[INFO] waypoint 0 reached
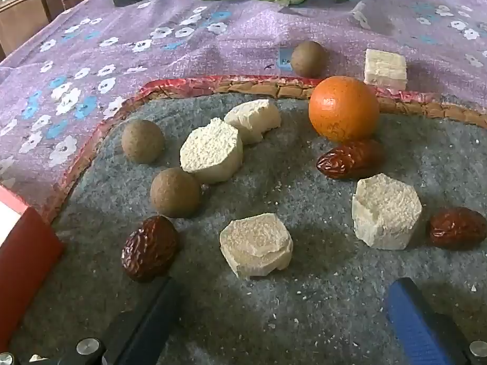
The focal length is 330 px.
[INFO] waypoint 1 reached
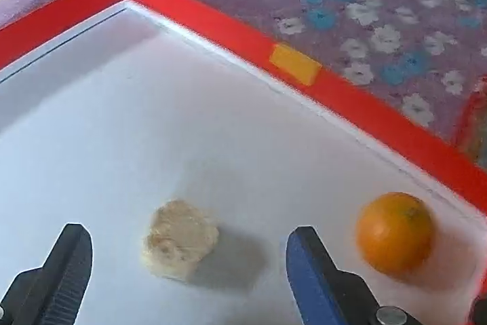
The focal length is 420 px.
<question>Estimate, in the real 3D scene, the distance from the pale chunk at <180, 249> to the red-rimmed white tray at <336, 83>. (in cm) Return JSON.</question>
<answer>{"value_cm": 11.1}</answer>
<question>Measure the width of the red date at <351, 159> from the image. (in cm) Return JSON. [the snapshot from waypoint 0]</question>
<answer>{"value_cm": 1.8}</answer>
